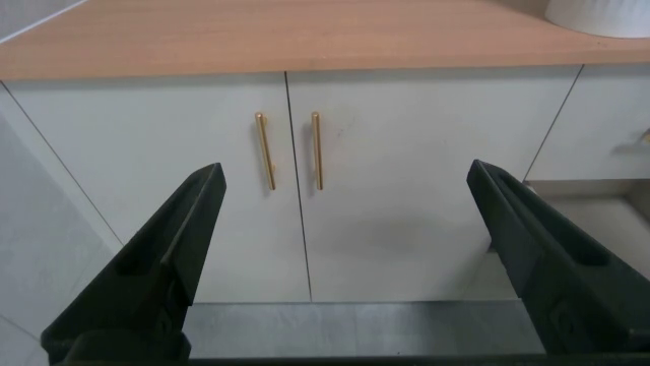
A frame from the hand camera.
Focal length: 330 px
Input: How far into the scene is the cabinet doors seen at (305, 183), counting from the camera?
a) 117.6 cm
b) 12.9 cm
c) 27.0 cm
d) 56.3 cm
Output: d) 56.3 cm
Input: Let me check the distance from the cabinet doors seen at (305, 183) to point (633, 38).
a) 93.1 cm
b) 48.6 cm
Output: b) 48.6 cm
Input: From this vantage point, how far off is point (334, 273)?
a) 36.0 cm
b) 76.8 cm
c) 164.0 cm
Output: b) 76.8 cm
Input: what depth is point (110, 96) at
a) 44.1 cm
b) 85.0 cm
Output: a) 44.1 cm
Input: Point (16, 300) is how far from point (564, 63)?
a) 83.9 cm
b) 51.8 cm
Output: a) 83.9 cm
Input: Point (440, 294) and point (564, 63): which of them is farther from the lens?
a) point (564, 63)
b) point (440, 294)
Output: b) point (440, 294)
Input: Point (16, 300) and point (418, 249): which one is nearer to the camera?
a) point (418, 249)
b) point (16, 300)
Output: b) point (16, 300)
Input: Where along the depth axis is point (633, 38), counting from the camera?
a) 112.9 cm
b) 68.6 cm
c) 41.6 cm
d) 185.8 cm
Output: c) 41.6 cm
